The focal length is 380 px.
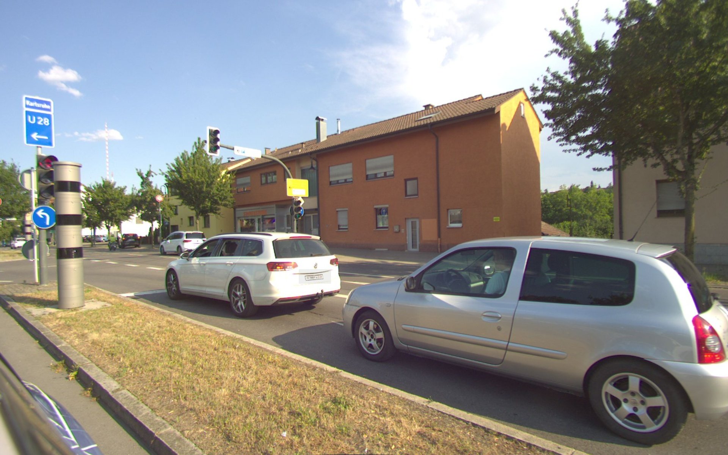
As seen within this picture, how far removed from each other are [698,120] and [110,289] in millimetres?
17690

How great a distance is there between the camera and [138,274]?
1442 cm

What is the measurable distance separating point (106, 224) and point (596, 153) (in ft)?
177

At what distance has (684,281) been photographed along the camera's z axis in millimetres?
2550

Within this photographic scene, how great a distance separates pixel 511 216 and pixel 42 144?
1871cm

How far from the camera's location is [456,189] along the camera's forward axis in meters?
20.2

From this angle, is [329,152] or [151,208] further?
[151,208]

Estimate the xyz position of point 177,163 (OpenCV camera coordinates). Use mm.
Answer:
(-14275, -4817, 29863)

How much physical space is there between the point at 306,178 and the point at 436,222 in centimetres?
1192

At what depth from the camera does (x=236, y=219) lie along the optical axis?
118 ft

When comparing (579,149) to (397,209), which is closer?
(579,149)

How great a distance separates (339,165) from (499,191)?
454 inches

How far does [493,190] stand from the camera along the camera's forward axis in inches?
741

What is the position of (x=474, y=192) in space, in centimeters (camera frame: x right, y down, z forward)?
(596, -169, 1949)

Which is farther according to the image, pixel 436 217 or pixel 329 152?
pixel 329 152

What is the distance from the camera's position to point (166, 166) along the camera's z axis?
100 ft

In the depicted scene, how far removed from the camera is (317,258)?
667 centimetres

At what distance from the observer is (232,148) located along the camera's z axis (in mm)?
19857

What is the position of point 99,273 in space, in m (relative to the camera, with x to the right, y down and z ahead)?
(-10.27, 1.85, 15.04)

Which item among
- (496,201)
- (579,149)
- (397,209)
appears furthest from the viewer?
(397,209)

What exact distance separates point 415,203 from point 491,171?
471 cm

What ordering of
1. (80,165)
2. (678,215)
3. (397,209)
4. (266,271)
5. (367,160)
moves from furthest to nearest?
(367,160), (397,209), (678,215), (80,165), (266,271)

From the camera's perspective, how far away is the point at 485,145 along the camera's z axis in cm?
1905
